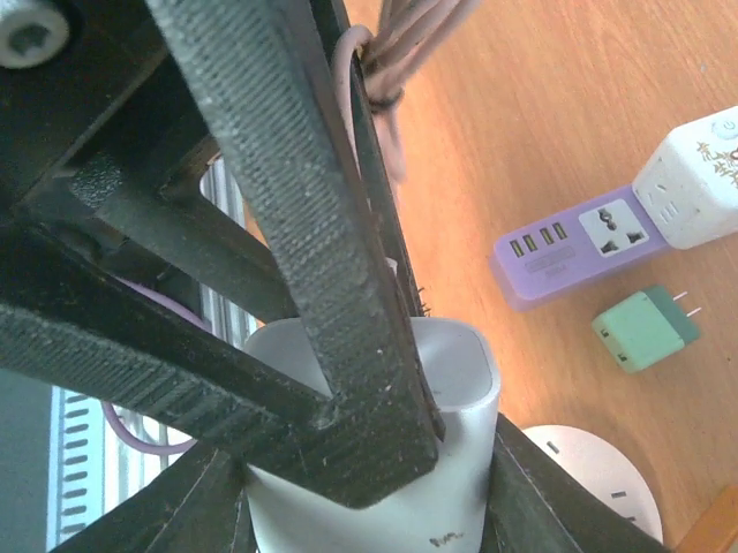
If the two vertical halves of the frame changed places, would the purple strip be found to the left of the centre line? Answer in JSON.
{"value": "yes"}
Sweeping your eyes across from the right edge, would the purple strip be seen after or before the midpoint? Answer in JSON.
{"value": "before"}
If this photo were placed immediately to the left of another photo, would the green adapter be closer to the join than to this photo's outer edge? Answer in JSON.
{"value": "yes"}
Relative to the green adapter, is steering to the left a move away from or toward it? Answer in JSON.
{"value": "away from"}
